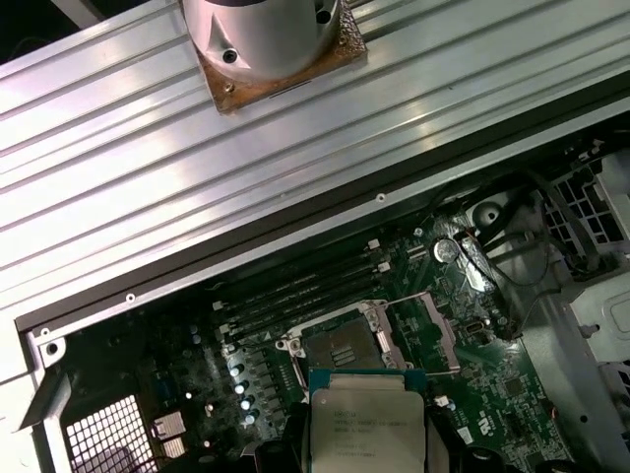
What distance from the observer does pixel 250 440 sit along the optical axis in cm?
32.9

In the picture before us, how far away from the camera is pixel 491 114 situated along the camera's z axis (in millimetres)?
366

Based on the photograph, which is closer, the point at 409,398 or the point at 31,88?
the point at 409,398

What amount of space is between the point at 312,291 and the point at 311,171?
0.376 feet

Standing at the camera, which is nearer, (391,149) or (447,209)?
(447,209)

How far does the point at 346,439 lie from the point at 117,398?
23.9cm

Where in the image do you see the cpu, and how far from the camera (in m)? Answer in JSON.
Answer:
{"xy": [366, 425], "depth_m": 0.114}

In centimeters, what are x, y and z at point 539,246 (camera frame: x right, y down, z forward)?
(19.7, 0.6, 34.0)

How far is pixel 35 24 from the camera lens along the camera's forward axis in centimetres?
107.5

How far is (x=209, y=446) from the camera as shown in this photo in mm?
326

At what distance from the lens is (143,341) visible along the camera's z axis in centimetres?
30.2

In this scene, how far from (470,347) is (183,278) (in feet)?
0.790

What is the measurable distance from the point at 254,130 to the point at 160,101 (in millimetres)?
103

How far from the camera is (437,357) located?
0.324 metres

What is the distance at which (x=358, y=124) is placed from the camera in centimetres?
37.7

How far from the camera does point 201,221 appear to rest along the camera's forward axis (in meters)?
0.379

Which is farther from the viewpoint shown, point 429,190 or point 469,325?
point 469,325

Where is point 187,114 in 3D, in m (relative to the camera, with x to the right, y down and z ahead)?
(-0.126, -0.125, 0.392)
